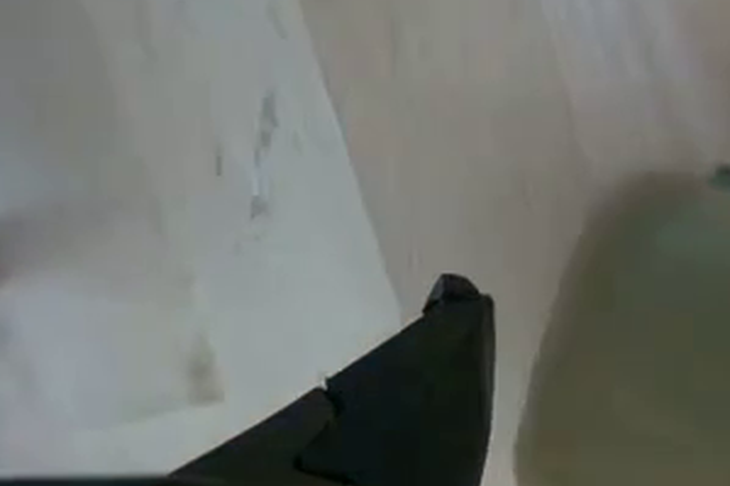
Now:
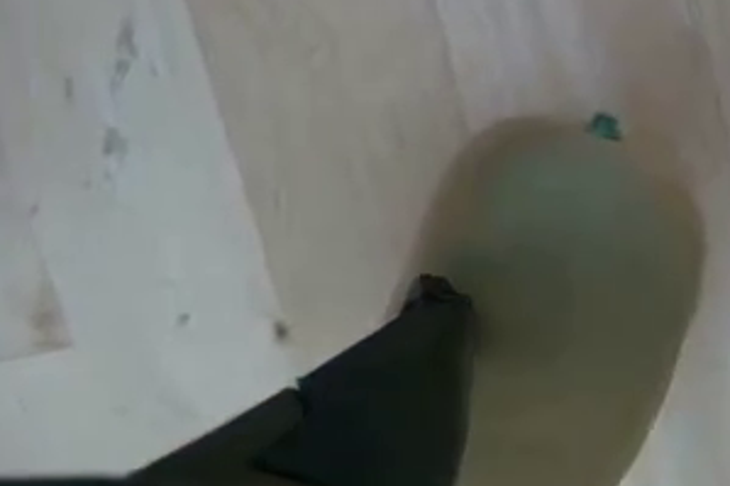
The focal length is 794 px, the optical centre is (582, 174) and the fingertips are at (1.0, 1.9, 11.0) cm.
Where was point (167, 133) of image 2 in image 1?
[309, 198]
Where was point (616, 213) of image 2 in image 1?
out of view
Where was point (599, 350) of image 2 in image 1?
out of view
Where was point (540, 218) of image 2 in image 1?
[671, 271]
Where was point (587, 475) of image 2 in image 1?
out of view
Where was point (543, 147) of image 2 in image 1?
[669, 204]
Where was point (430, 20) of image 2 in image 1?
[552, 79]
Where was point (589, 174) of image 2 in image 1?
[712, 227]
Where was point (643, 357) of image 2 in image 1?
out of view
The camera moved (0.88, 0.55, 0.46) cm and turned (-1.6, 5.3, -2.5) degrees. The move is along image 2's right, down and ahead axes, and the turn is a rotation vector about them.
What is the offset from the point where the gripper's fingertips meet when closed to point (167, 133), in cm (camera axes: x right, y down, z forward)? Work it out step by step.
In image 1: (309, 198)
Lens distortion: small
Corrected for the turn = (309, 198) rotated by (1.6, -5.3, 2.5) degrees = (224, 162)
Parallax in x = 224 − 167 = 57 px
Pixels from centre = 224 − 582 = -358 px
Depth = (focal length × move right − pixels from centre × move ahead) / parallax = (794 × 0.88 − (-358) × 0.46) / 57 = (698.72 − (-164.68)) / 57 = 863.4 / 57 = 15.1 cm
Right of the camera = (x − centre x) × depth / focal length = (167 − 582) × 15.1 / 794 = -7.9 cm
Down from the camera = (y − centre y) × depth / focal length = (133 − 174) × 15.1 / 794 = -0.8 cm
From the fingertips = (right, down, depth) − fingertips = (-7.9, -0.8, 15.1) − (1.0, 1.9, 11.0) = (-8.9, -2.7, 4.1) cm
Would the fingertips close on that exact spot? no
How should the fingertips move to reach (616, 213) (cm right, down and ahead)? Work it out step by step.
In image 1: out of view, so can't triangulate
Depth by eye ≈ 13.4 cm
Right of the camera = (x − centre x) × depth / focal length = (616 − 582) × 13.4 / 794 = 0.6 cm
Down from the camera = (y − centre y) × depth / focal length = (213 − 174) × 13.4 / 794 = 0.7 cm
From the fingertips = (right, down, depth) − fingertips = (0.6, 0.7, 13.4) − (1.0, 1.9, 11.0) = (-0.4, -1.2, 2.4) cm
Would the fingertips close on that exact spot? no
